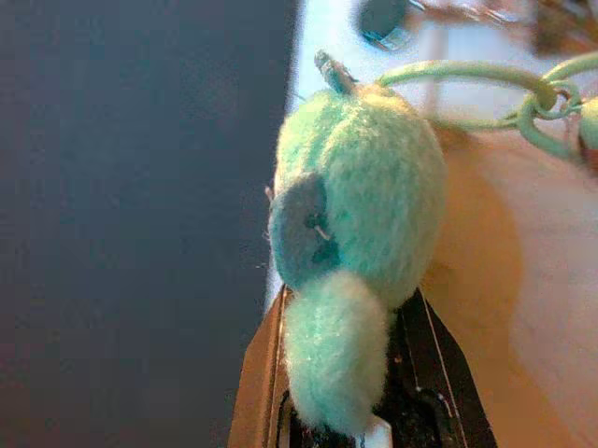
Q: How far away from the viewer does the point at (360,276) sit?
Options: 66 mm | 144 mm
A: 66 mm
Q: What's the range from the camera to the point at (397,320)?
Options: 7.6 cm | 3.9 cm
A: 7.6 cm
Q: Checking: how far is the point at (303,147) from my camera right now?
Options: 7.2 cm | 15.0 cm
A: 7.2 cm
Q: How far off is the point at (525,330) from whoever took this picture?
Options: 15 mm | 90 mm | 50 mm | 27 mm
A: 90 mm
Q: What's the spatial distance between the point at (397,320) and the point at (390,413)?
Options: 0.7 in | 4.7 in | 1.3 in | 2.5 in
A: 0.7 in
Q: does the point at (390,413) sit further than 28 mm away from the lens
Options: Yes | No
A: Yes
